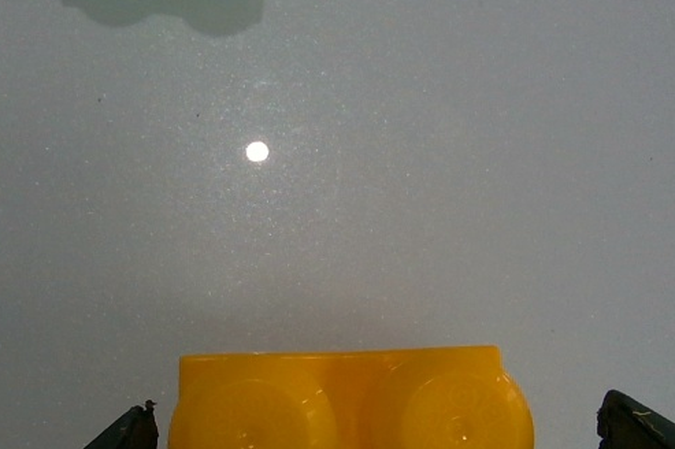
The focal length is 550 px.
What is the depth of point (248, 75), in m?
0.167
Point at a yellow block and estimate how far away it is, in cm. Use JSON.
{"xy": [284, 438], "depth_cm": 8.3}
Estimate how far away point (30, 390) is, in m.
0.143
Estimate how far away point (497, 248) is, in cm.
15.7
